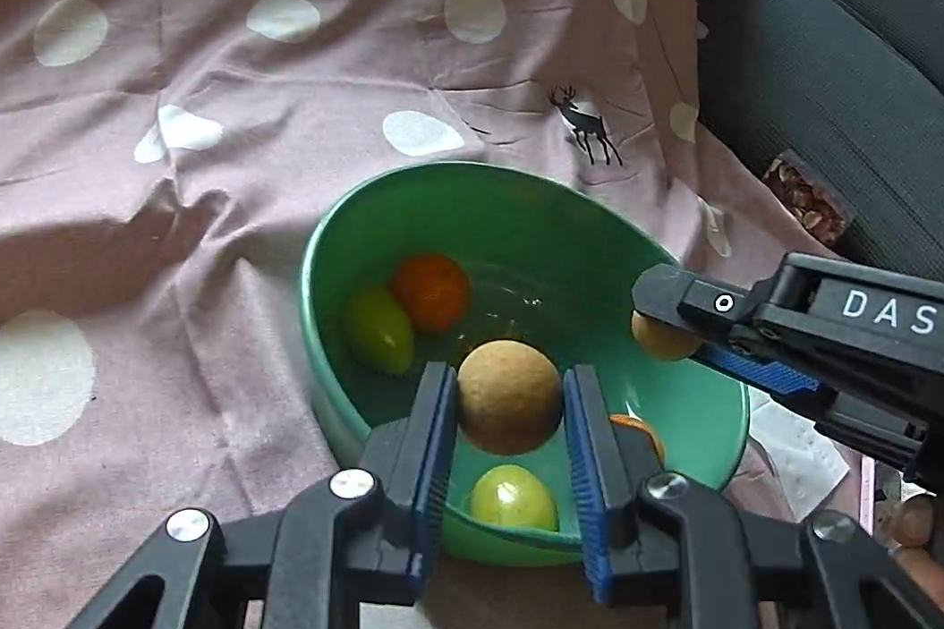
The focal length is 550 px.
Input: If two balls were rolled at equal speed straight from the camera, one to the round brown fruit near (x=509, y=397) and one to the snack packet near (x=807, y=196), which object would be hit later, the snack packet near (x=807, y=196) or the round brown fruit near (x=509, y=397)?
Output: The snack packet.
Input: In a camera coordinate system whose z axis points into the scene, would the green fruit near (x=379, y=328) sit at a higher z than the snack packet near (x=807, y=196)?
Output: No.
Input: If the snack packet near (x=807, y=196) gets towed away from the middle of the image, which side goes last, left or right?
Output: Left.
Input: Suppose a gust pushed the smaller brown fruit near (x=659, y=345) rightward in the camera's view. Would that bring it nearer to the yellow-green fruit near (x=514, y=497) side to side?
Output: No.
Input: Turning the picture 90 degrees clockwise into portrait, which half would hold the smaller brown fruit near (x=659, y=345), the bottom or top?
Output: Bottom.
